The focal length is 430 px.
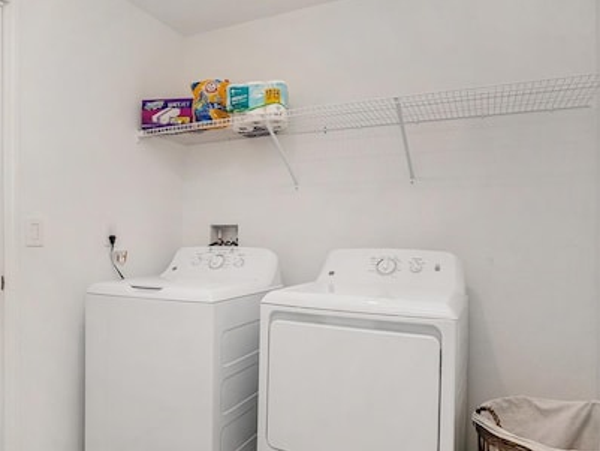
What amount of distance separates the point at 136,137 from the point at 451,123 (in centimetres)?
169

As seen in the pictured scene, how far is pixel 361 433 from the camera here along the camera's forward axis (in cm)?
147

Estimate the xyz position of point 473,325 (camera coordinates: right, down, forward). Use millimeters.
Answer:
(823, 482, 2096)

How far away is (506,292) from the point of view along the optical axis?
2053mm

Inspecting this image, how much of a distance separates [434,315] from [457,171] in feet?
3.26

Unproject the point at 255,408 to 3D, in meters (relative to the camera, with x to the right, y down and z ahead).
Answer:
(-0.22, 0.87, 2.02)

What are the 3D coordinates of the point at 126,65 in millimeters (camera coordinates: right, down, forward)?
(-972, -888, 2410)

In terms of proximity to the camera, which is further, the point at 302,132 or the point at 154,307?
the point at 302,132

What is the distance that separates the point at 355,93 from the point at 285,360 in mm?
1483

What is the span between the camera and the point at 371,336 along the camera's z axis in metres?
1.49

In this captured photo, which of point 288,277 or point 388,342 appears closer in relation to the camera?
point 388,342

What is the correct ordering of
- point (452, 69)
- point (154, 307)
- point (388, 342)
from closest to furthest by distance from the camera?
point (388, 342), point (154, 307), point (452, 69)

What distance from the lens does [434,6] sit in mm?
2256

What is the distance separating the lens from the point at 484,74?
84.9 inches

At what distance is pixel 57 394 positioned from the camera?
194 cm

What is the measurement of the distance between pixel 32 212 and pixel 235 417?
127 centimetres

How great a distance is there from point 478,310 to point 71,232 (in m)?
1.99

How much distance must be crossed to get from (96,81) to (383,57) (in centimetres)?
150

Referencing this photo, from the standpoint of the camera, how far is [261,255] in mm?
2298

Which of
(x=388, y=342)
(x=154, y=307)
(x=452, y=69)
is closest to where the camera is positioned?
(x=388, y=342)

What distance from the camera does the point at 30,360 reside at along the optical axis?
183 cm

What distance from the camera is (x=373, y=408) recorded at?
1.46 meters

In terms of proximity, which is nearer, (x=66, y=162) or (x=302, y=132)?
(x=66, y=162)
